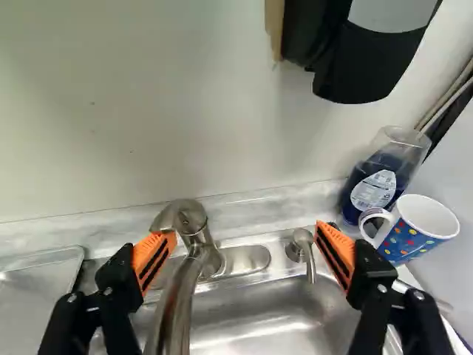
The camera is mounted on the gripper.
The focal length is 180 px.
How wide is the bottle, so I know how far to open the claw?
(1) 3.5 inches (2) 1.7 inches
1
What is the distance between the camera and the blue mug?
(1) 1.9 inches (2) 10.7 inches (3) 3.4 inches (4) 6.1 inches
2
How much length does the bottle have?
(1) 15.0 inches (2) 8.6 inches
2
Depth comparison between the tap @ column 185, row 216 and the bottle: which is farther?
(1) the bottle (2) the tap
1
